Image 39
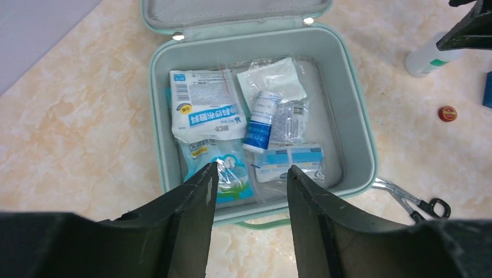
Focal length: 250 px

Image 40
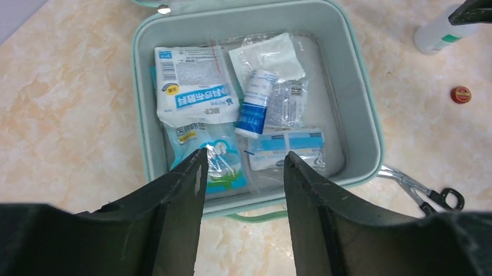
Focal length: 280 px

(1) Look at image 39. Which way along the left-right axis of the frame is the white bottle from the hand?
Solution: right
